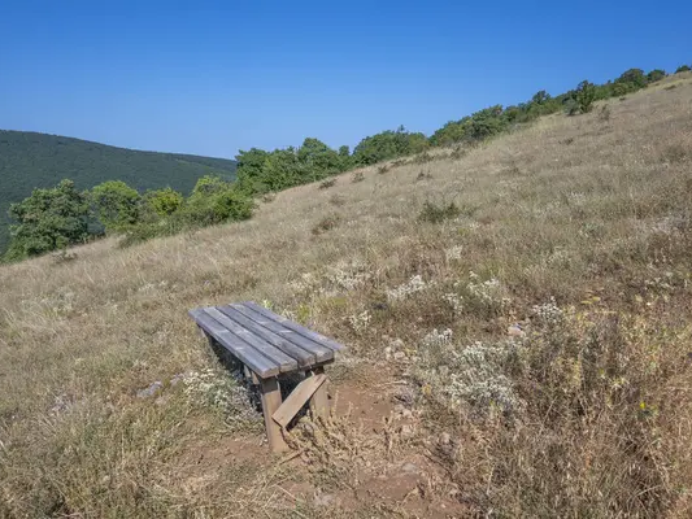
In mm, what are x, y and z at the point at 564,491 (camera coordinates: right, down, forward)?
(957, 1015, 1701)

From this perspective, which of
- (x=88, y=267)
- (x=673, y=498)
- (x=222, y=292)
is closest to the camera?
(x=673, y=498)

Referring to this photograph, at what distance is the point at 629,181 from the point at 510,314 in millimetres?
5170

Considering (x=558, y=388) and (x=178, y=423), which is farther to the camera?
(x=178, y=423)

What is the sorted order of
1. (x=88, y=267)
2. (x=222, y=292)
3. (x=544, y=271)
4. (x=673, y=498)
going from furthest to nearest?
(x=88, y=267) → (x=222, y=292) → (x=544, y=271) → (x=673, y=498)

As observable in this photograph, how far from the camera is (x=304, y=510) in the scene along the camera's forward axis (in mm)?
2099

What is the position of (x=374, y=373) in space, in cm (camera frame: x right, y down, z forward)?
(25, 99, 343)

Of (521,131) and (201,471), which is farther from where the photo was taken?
(521,131)

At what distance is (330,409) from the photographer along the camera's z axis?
115 inches

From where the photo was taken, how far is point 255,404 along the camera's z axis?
318 cm

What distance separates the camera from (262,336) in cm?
319

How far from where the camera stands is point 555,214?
610cm

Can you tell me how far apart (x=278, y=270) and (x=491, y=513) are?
5.21 metres

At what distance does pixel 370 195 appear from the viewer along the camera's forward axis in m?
13.7

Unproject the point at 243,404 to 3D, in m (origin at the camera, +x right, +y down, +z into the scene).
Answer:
(-0.80, 1.13, 3.13)

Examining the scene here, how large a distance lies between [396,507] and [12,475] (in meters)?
2.20

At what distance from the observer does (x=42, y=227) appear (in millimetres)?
40375

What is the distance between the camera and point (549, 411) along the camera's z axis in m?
2.35

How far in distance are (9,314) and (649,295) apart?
28.8ft

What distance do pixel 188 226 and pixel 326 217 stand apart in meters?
6.61

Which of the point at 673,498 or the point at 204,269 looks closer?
the point at 673,498

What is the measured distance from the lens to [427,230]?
676cm

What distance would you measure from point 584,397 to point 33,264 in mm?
17553
